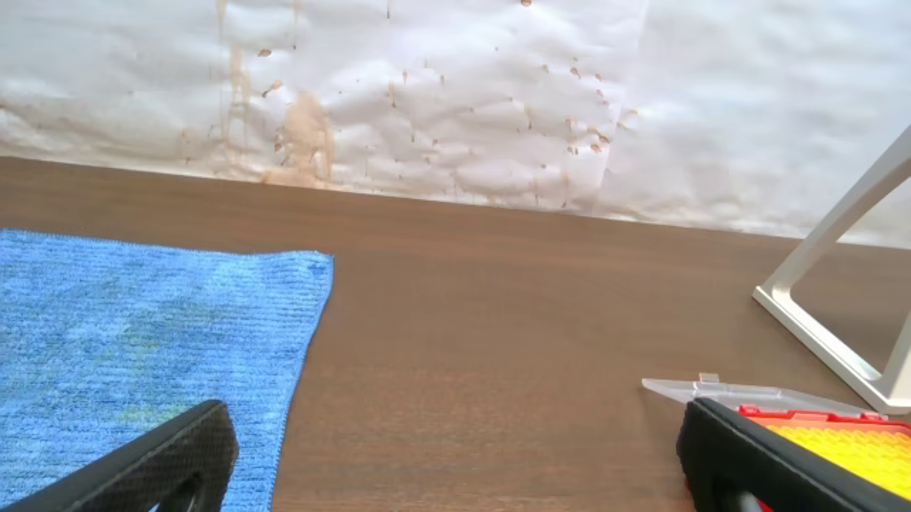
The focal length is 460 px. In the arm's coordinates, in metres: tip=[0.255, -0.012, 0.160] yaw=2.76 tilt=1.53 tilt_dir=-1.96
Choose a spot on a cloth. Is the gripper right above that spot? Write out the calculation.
Cloth: pixel (150, 329)
Spot straight below the gripper: below the picture
Error right in the picture ≈ -0.208 m
Error up in the picture ≈ 0.189 m
Picture right, in the arm's axes = (cos(yaw), sin(yaw)) = (cos(2.76), sin(2.76)) = (-0.928, 0.372)
Picture up, in the arm's axes = (-sin(yaw), cos(yaw)) = (-0.372, -0.928)
Move = error right × picture right + error up × picture up = -0.208 × (-0.928, 0.372) + 0.189 × (-0.372, -0.928) = (0.123, -0.253) m
New position = tip + move = (0.255, -0.012) + (0.123, -0.253) = (0.378, -0.265) m
Length of the move = √(0.123² + (-0.253)²) = 0.281 m
Lined up (within 0.02 m)? 0.281 ≥ 0.02, so no
